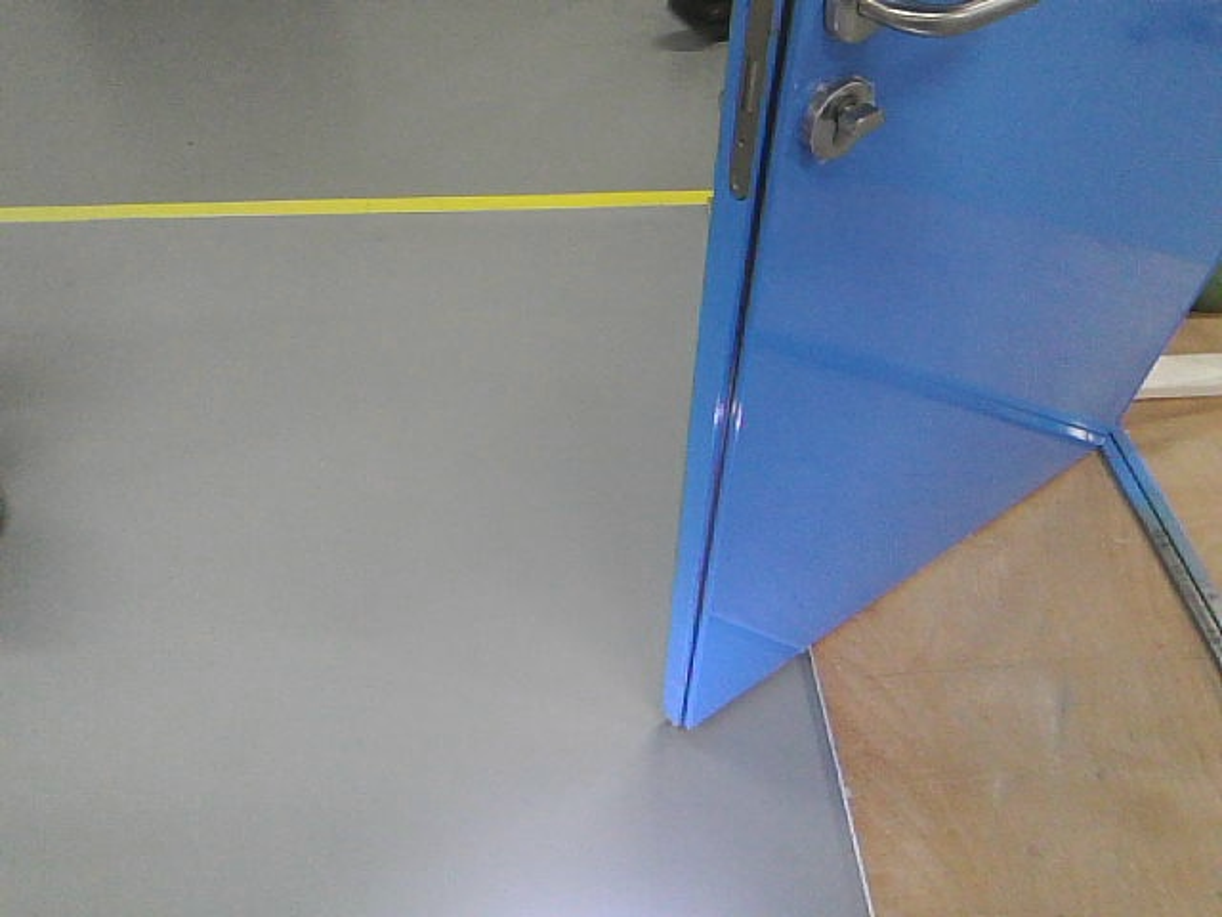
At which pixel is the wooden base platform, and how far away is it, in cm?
(1032, 728), 132.1 cm
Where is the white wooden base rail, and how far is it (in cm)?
(1173, 375), 169.8 cm
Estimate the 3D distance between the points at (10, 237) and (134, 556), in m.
0.989
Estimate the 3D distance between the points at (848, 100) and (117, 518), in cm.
144.6
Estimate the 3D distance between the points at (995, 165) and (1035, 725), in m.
0.860
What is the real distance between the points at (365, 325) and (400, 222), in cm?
30.7
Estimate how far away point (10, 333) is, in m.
1.860
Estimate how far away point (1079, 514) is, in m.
1.562
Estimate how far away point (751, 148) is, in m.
0.629
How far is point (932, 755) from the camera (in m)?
1.302
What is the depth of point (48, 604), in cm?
149.9
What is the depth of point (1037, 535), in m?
1.535
